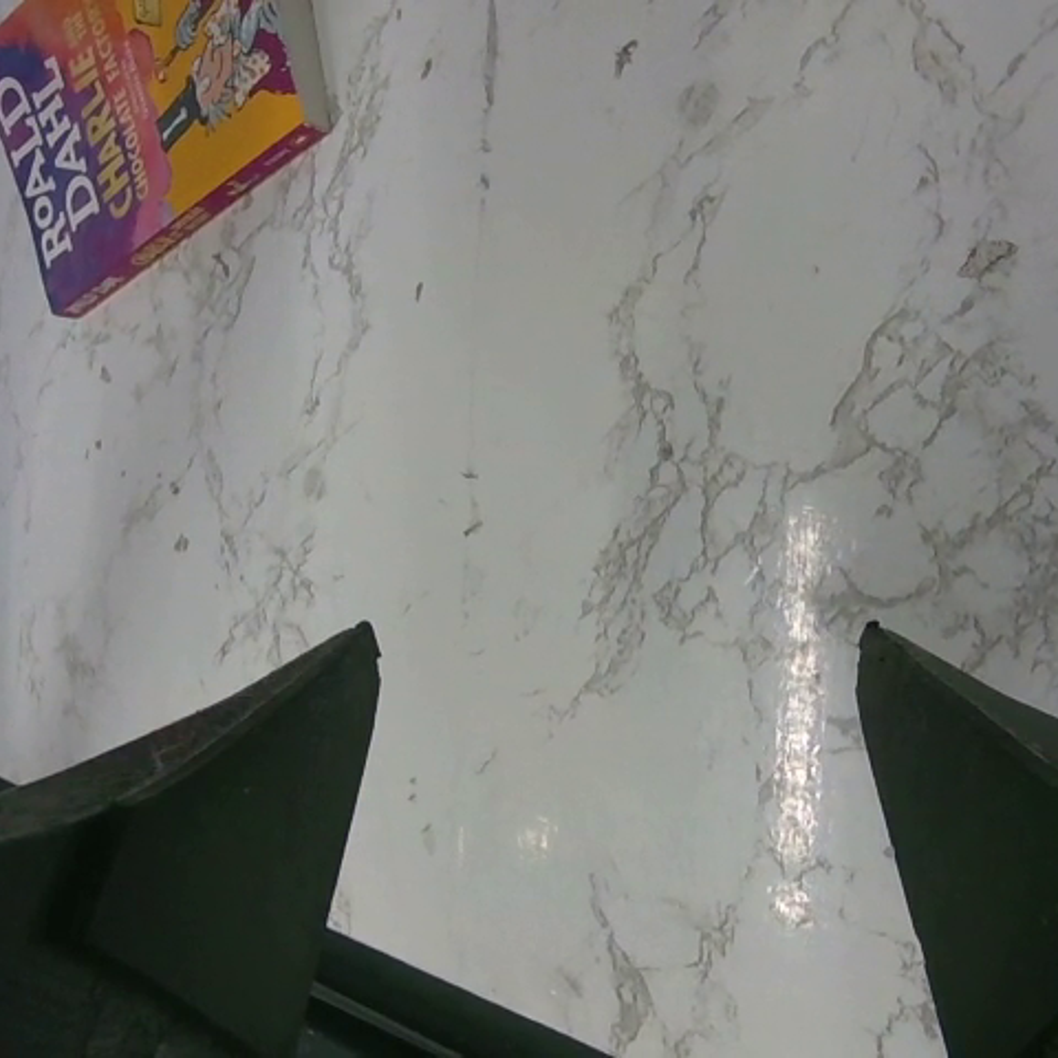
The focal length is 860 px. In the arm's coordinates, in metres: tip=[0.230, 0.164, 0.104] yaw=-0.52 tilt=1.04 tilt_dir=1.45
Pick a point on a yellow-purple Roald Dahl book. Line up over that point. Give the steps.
Yellow-purple Roald Dahl book: at (157, 122)
Going straight down, the gripper lands at: (810, 624)
Error right in the picture ~ -0.274 m
Error up in the picture ~ 0.205 m
Picture right, in the arm's axes = (cos(yaw), sin(yaw)) = (cos(-0.52), sin(-0.52)) = (0.868, -0.497)
Picture up, in the arm's axes = (-sin(yaw), cos(yaw)) = (0.497, 0.868)
Move = error right * picture right + error up * picture up = -0.274 * (0.868, -0.497) + 0.205 * (0.497, 0.868) = (-0.136, 0.314) m
Target = tip + move = (0.230, 0.164) + (-0.136, 0.314) = (0.094, 0.478) m
Distance to move = sqrt((-0.136)**2 + 0.314**2) = 0.342 m
Lined up already (within 0.02 m)? 0.342 >= 0.02, so no
